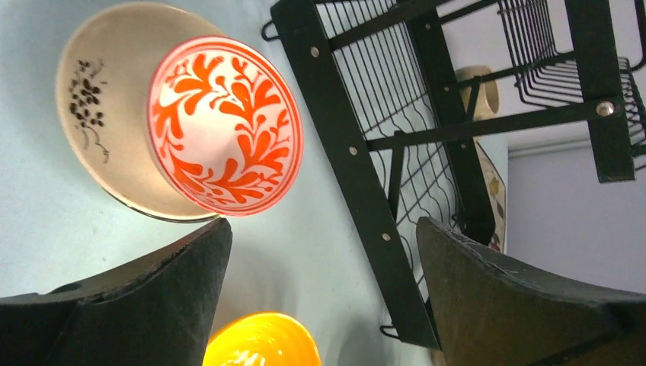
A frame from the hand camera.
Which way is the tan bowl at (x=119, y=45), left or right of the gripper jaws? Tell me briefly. Left for the tan bowl at (x=119, y=45).
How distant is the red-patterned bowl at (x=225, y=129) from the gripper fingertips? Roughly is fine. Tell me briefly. Roughly 6 inches.
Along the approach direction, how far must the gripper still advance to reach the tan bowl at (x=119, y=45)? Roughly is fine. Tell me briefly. Still 5 inches.
